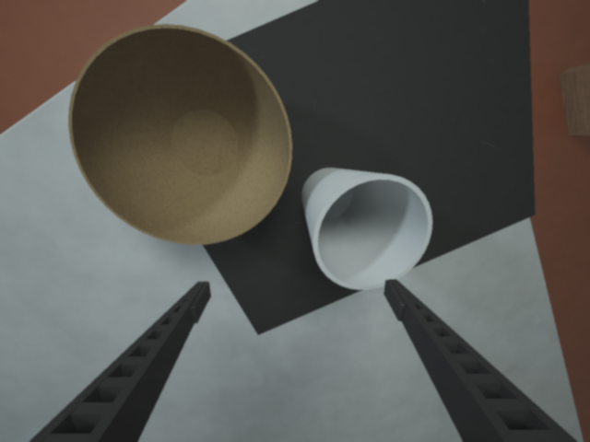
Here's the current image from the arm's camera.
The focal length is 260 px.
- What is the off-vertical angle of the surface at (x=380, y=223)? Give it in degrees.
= 6
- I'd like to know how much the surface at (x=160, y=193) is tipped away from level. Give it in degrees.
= 51
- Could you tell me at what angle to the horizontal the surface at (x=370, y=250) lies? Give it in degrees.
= 84
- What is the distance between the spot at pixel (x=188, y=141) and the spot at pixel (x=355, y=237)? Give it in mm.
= 174
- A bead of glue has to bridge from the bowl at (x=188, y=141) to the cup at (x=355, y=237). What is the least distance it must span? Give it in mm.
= 23
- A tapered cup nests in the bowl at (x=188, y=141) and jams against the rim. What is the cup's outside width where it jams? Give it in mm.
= 137
